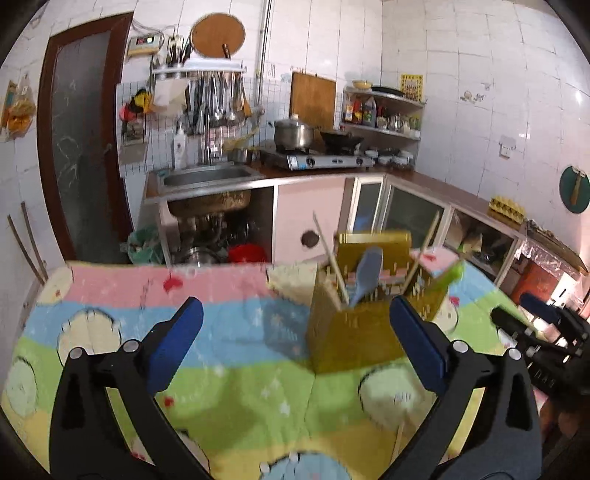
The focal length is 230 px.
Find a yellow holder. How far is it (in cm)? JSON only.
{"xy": [354, 332], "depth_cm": 22.0}
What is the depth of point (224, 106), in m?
1.22
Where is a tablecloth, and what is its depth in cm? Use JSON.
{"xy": [229, 295], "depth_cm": 36.4}
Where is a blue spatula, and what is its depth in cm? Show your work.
Pixel: (365, 275)
Edge pixels: (355, 274), (378, 280)
Apparent size = sqrt((378 - 355)**2 + (280 - 274)**2) = 24 px
Physical size ~ 2.8 cm
Depth = focal length * physical size / apparent size = 230 * 2.8 / 24 = 26.8 cm
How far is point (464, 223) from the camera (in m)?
1.26
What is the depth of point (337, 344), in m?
0.23
